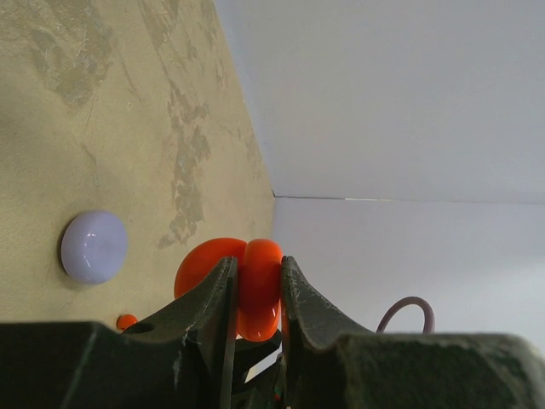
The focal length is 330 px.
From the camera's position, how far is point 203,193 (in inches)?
17.21

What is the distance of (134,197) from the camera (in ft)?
0.920

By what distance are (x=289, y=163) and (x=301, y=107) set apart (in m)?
0.204

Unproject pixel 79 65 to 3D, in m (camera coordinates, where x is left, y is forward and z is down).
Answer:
(0.129, 0.215, -0.093)

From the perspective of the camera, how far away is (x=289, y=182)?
3.090ft

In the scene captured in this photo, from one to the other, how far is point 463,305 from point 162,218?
2.648 feet

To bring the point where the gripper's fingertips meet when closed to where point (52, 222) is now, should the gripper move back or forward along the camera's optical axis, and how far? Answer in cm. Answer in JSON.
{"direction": "forward", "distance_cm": 4.9}

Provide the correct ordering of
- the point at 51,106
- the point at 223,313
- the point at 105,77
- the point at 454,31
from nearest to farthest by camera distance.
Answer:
the point at 223,313 < the point at 51,106 < the point at 105,77 < the point at 454,31

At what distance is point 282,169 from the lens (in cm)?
87.8

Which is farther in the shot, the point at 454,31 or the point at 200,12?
the point at 454,31

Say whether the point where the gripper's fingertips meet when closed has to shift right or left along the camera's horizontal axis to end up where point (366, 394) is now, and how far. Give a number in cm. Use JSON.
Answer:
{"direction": "right", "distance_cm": 1.6}

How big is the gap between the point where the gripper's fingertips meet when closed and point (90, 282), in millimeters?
130

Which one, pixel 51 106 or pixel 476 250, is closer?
pixel 51 106

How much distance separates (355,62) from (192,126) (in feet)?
1.051

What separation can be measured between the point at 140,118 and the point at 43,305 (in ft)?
0.542

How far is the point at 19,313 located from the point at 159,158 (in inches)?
7.05

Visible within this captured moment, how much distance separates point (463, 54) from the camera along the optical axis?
522 millimetres

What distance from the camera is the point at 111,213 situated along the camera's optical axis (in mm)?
229

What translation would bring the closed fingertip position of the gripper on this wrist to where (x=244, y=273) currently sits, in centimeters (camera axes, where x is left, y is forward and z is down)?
(0.4, -2.4, 0.0)

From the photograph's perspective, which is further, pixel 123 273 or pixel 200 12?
pixel 200 12

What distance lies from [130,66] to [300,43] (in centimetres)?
33.9

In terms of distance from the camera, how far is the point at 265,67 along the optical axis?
1.901 feet

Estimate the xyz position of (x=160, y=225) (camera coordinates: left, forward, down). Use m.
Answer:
(0.115, 0.326, 0.018)

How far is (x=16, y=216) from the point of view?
17.5 cm

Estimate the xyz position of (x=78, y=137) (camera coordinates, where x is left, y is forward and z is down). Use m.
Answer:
(0.130, 0.216, -0.046)

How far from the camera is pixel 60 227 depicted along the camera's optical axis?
0.670 ft

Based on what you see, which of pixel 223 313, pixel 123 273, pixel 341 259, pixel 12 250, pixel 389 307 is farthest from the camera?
pixel 341 259
